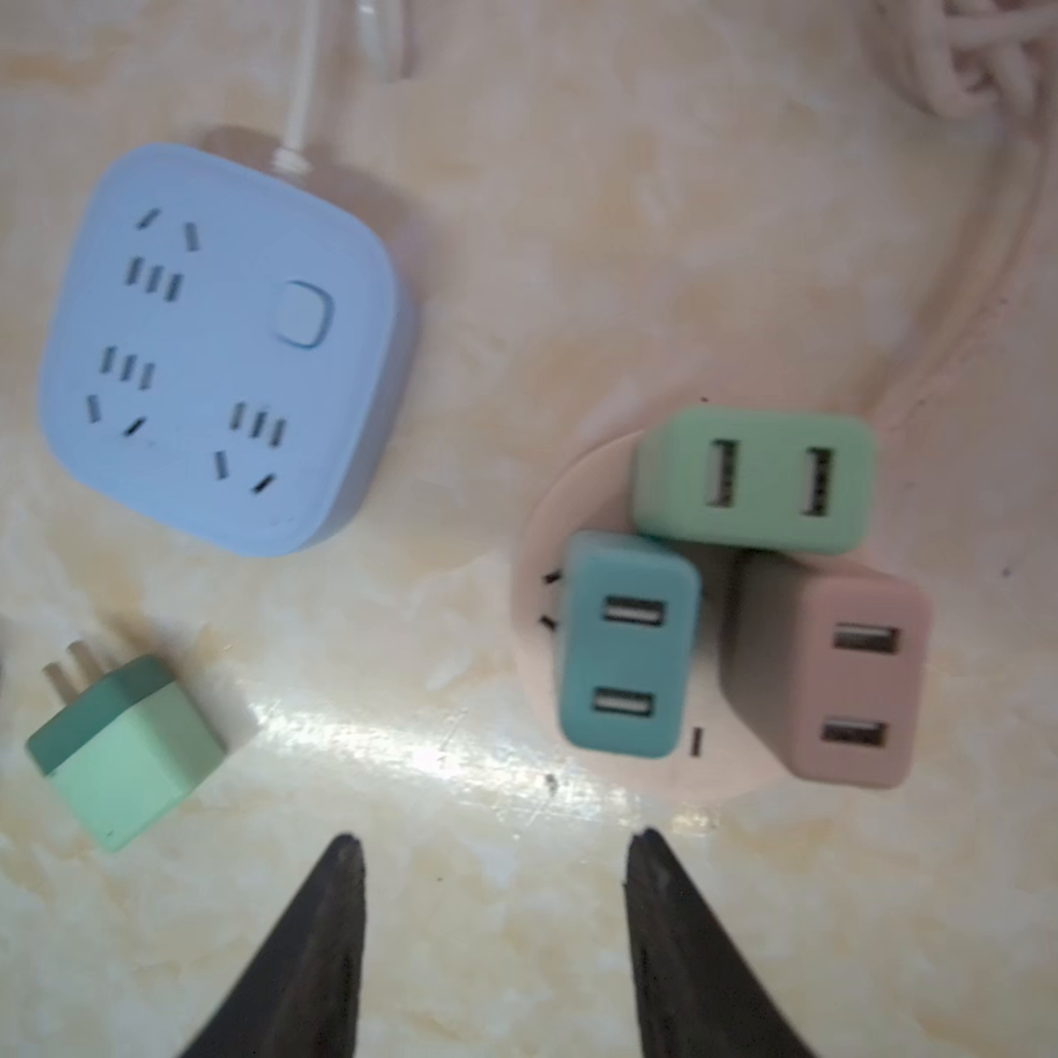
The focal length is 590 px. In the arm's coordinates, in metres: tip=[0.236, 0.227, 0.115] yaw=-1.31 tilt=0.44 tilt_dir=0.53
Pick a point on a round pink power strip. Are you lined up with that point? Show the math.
Round pink power strip: at (573, 503)
Spot straight below the gripper: (522, 676)
Gap right in the picture: about 0.016 m
Gap up in the picture: about 0.054 m
Picture right, in the arm's axes = (cos(yaw), sin(yaw)) = (cos(-1.31), sin(-1.31)) = (0.258, -0.966)
Picture up, in the arm's axes = (-sin(yaw), cos(yaw)) = (0.966, 0.258)
Move = gap right * picture right + gap up * picture up = 0.016 * (0.258, -0.966) + 0.054 * (0.966, 0.258) = (0.056, -0.002) m
Target = tip + move = (0.236, 0.227) + (0.056, -0.002) = (0.292, 0.225) m
Distance to move = sqrt(0.056^2 + (-0.002)^2) = 0.056 m
Lined up (within 0.02 m)? 0.056 >= 0.02, so no
